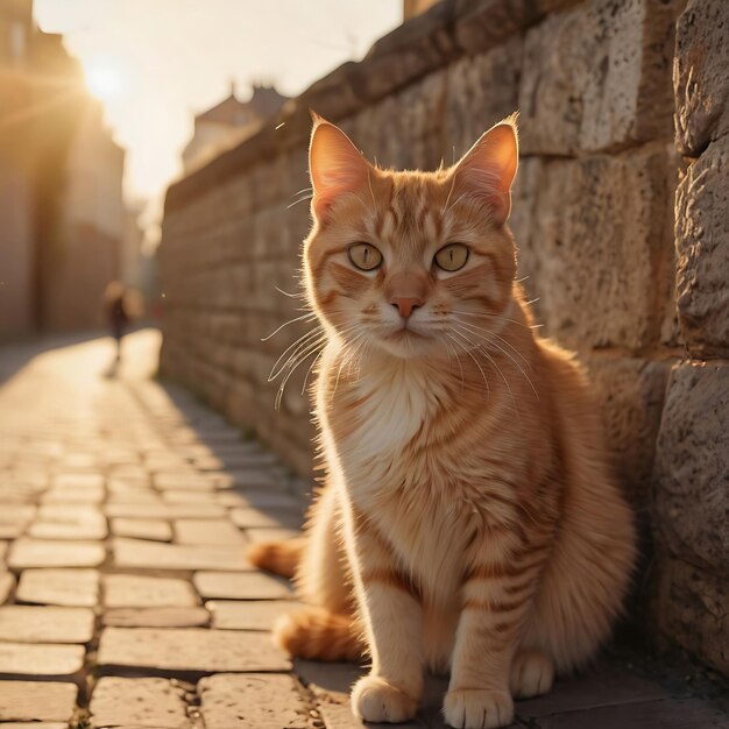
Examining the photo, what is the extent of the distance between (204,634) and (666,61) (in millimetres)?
2149

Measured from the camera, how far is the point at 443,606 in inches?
93.3

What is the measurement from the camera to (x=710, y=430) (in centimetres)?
218

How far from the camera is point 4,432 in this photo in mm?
7023

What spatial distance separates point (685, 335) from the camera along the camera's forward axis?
2.34 metres

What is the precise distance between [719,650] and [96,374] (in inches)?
479

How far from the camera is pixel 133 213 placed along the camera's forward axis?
5303cm

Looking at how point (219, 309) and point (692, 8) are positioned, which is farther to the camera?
point (219, 309)

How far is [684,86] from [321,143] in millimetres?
939

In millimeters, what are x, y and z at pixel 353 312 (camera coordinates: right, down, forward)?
(-28, -132, 2326)

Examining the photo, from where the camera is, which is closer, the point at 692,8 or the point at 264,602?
the point at 692,8

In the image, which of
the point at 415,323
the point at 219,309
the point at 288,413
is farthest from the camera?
the point at 219,309

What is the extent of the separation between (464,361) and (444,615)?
0.68 metres

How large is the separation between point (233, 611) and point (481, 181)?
1602 millimetres

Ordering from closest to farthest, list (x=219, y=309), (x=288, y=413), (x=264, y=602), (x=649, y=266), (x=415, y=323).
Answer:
(x=415, y=323)
(x=649, y=266)
(x=264, y=602)
(x=288, y=413)
(x=219, y=309)

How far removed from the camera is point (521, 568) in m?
2.18

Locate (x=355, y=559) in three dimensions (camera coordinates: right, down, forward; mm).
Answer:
(-23, 514, 2404)

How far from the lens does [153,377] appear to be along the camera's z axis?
1259 cm

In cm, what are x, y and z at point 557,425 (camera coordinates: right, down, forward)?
(51, 16, 242)

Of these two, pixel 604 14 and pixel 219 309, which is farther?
pixel 219 309

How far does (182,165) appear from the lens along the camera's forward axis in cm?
1125

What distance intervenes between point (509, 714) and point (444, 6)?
8.83ft

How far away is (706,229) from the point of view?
218cm
